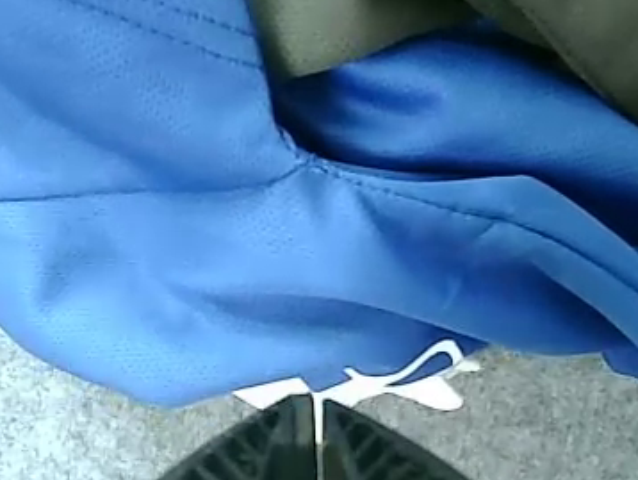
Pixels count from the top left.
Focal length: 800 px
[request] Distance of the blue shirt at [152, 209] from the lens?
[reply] around 17.9cm
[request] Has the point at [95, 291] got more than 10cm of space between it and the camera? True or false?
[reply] true
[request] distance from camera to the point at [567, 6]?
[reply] around 16.1cm
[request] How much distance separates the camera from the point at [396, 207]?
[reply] around 16.1cm
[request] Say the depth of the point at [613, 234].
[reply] around 17.0cm
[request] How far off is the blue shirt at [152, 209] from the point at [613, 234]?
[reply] around 10.0cm
